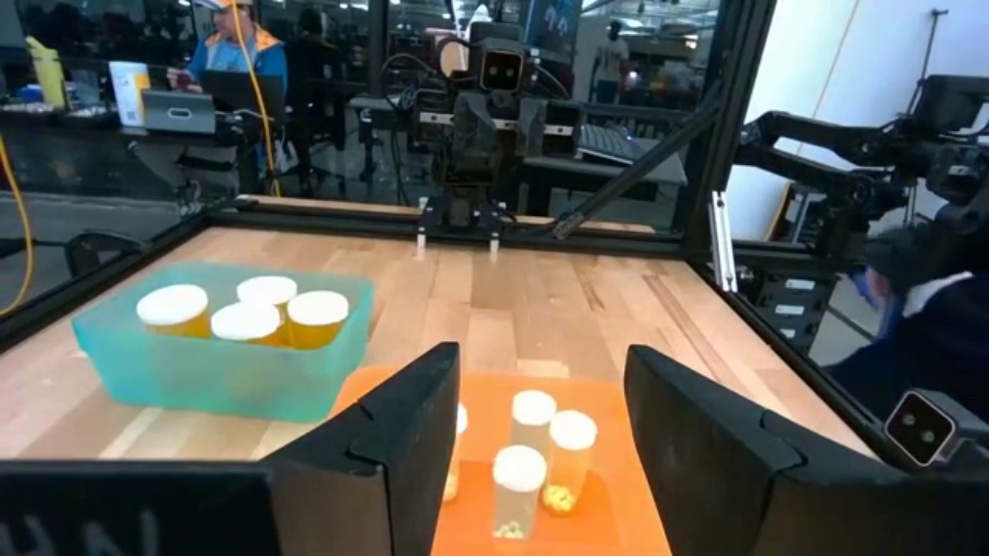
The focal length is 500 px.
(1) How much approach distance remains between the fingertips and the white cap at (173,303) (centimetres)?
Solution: Roughly 25 cm ahead of the tips.
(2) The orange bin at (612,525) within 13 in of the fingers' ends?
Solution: Yep.
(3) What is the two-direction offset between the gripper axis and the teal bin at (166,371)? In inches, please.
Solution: The sideways and vertical offset from the gripper's axis to the teal bin at (166,371) is 10 in to the left and 5 in down.
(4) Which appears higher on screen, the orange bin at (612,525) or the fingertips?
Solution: The fingertips are higher in the image.
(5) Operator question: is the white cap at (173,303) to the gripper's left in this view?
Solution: Yep.
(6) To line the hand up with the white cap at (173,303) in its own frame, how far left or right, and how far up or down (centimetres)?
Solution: In the end effector's frame, pointing the fingers straight at the white cap at (173,303) calls for a shift of 25 cm to the left and 9 cm down.
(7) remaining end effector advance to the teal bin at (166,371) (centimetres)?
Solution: 21 cm along the approach axis.
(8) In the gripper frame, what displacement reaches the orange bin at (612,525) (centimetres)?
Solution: You'd move 6 cm to the right, 19 cm down and 15 cm forward.
